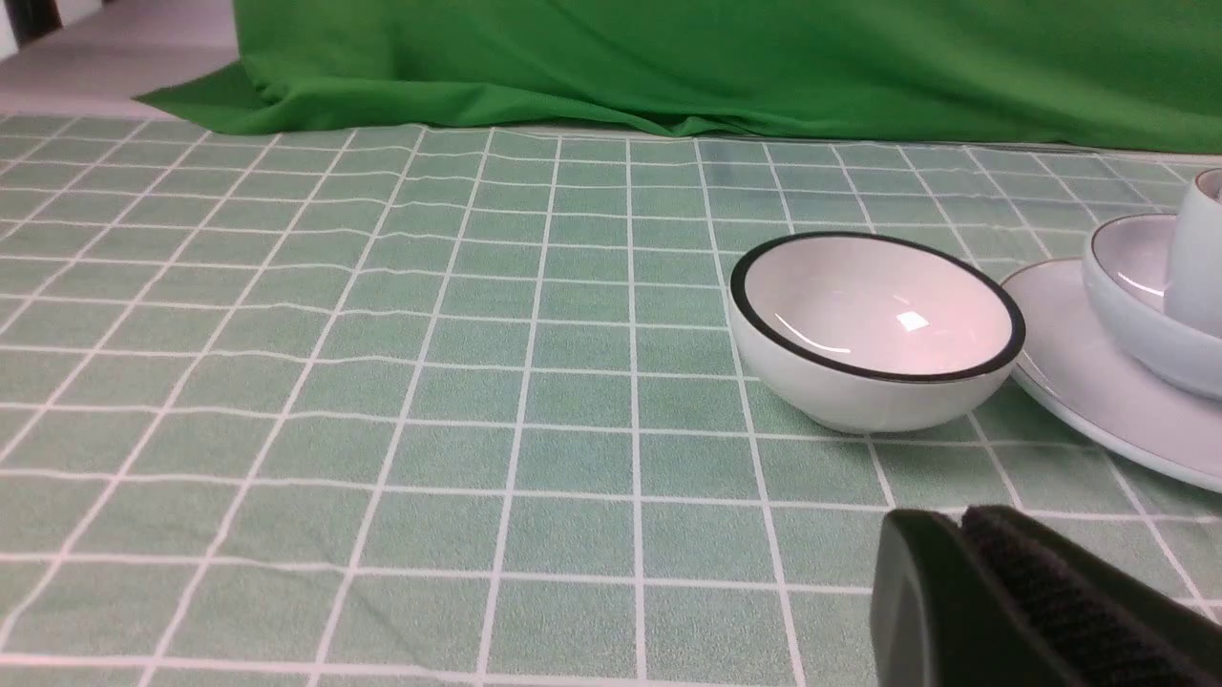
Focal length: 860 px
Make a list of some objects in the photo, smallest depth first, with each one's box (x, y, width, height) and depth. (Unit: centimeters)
1. white bowl black rim: [730, 231, 296, 153], 31.5 cm
2. white bowl: [730, 232, 295, 201], 36.8 cm
3. white plate: [1002, 260, 220, 232], 38.7 cm
4. white bowl: [1083, 215, 139, 184], 40.5 cm
5. green cloth: [139, 0, 1083, 154], 61.3 cm

